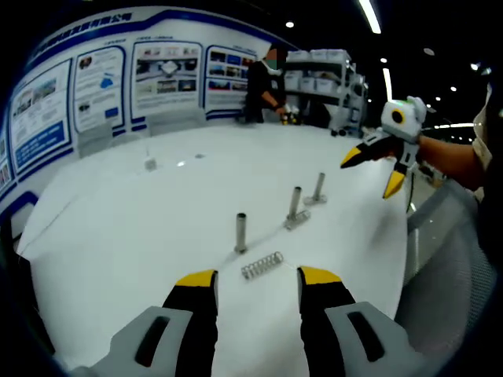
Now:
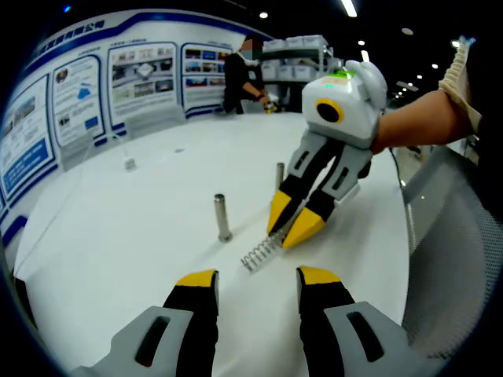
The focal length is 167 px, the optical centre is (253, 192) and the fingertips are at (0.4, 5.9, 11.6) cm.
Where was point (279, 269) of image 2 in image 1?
[285, 276]
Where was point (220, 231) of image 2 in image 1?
[237, 244]
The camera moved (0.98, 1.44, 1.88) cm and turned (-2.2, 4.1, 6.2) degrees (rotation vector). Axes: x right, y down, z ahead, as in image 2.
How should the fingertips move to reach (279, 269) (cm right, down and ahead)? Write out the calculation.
In image 1: (285, 276)
Lens distortion: small
Without the rotation = (285, 276) rotated by (2.2, -4.1, -6.2) degrees = (281, 264)
Disparity in y = 264 - 269 = -5 px, too small to triangulate
Estimated depth ~ 15.0 cm
Right of the camera ~ 2.5 cm
Down from the camera ~ 7.6 cm
From the fingertips = (right, down, depth) - fingertips = (2.5, 7.6, 15.0) - (0.4, 5.9, 11.6) = (2.1, 1.7, 3.4) cm
Between the fingers? no
